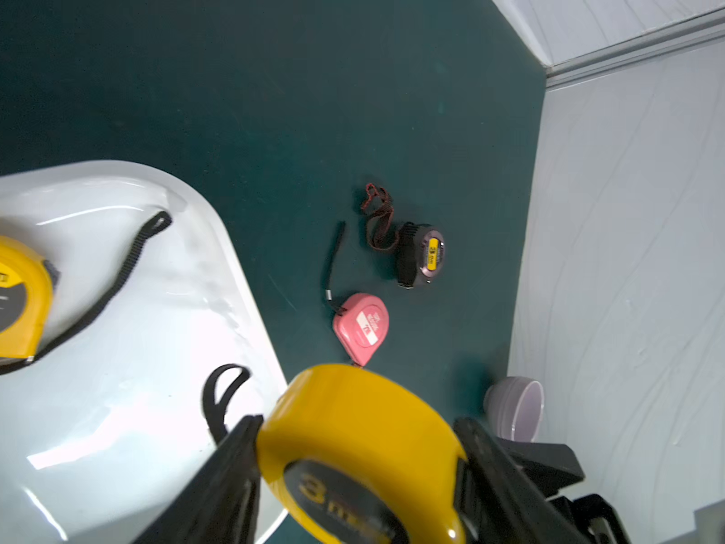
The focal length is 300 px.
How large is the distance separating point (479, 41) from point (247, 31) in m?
0.32

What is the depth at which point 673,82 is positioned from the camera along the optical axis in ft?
1.50

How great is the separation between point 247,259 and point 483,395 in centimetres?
45.0

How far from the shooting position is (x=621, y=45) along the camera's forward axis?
1.581 ft

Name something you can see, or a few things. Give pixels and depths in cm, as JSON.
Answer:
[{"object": "red strap", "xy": [381, 221], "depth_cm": 32.4}]

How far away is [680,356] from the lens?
44.9cm

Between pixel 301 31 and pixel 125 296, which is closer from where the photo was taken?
pixel 125 296

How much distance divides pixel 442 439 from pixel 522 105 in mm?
558

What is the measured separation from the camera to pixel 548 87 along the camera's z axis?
1.789ft

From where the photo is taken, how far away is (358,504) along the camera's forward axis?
2.95 inches

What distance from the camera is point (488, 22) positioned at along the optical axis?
0.40m

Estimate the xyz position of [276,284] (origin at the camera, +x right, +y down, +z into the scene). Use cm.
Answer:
(-7.4, 0.9, 26.2)

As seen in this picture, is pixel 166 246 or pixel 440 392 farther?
pixel 440 392

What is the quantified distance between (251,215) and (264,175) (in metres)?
0.03

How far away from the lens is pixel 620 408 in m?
0.49

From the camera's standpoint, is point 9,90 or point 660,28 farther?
point 660,28

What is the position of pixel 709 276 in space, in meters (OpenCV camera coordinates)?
(0.490, 0.006, 0.432)

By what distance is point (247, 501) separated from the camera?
82 mm
